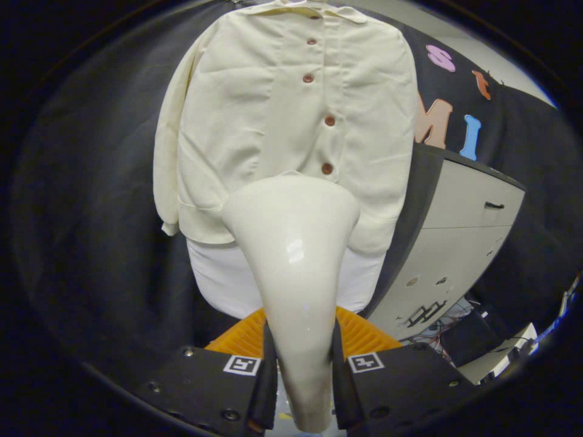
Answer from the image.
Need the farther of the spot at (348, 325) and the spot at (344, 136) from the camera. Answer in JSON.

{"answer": "spot at (344, 136)"}

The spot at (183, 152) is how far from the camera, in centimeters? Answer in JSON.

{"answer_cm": 21.3}

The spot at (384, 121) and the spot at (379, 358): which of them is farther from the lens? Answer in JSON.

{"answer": "spot at (384, 121)"}

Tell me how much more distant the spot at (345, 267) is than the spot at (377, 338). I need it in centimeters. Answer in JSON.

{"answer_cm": 21.2}

